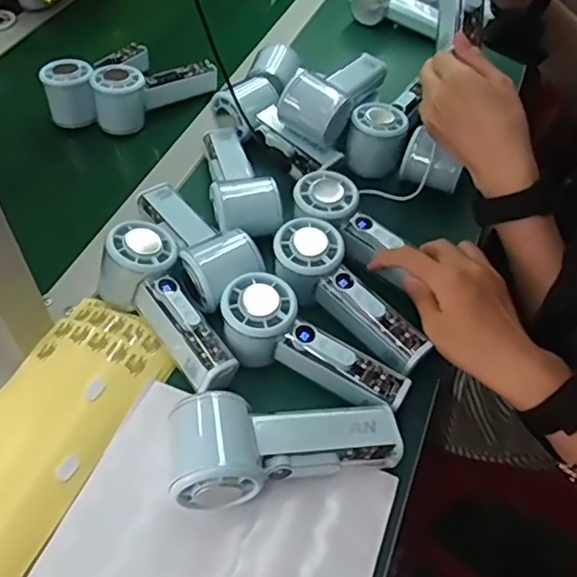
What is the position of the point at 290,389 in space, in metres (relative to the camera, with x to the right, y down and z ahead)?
(0.002, 0.080, 0.474)

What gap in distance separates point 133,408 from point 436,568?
0.701m

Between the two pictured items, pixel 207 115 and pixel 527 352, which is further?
pixel 207 115

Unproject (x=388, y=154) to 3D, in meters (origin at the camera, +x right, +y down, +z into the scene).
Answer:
(0.102, -0.137, 0.609)

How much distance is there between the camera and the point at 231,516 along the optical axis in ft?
1.278

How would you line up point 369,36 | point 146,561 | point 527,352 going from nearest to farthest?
1. point 146,561
2. point 527,352
3. point 369,36

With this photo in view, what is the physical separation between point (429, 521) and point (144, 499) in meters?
0.675

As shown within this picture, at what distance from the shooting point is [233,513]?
390 mm

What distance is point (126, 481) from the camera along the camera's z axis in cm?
38.9

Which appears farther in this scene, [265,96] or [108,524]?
[265,96]

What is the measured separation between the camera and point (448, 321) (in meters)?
0.452

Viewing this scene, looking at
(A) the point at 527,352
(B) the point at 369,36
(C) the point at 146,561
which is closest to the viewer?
(C) the point at 146,561

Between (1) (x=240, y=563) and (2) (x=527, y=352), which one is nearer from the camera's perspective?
(1) (x=240, y=563)

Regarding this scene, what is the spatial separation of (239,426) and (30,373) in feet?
0.568

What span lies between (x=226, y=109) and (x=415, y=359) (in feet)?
1.108

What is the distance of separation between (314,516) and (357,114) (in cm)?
38.8

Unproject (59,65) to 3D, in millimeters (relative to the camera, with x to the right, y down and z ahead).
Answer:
(-254, -248, 645)

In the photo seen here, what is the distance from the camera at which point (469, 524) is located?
0.914 metres

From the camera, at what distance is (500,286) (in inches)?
18.23

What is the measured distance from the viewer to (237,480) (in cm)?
36.6

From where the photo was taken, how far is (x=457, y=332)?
449 mm

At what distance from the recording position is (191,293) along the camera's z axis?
479 mm

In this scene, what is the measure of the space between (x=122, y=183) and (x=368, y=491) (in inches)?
18.78
